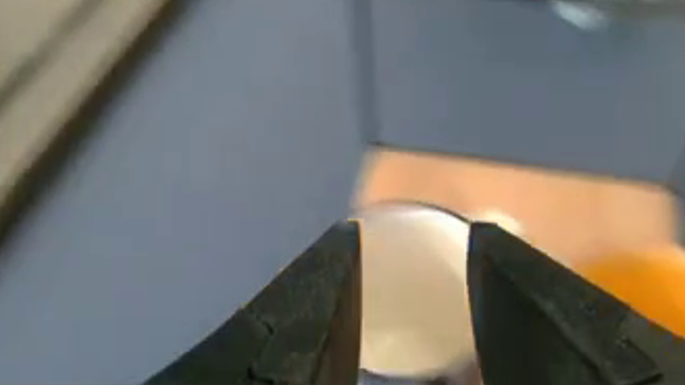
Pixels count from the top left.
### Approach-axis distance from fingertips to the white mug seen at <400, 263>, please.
0.16 metres.

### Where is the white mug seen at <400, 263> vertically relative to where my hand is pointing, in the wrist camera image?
Down 0.10 metres.

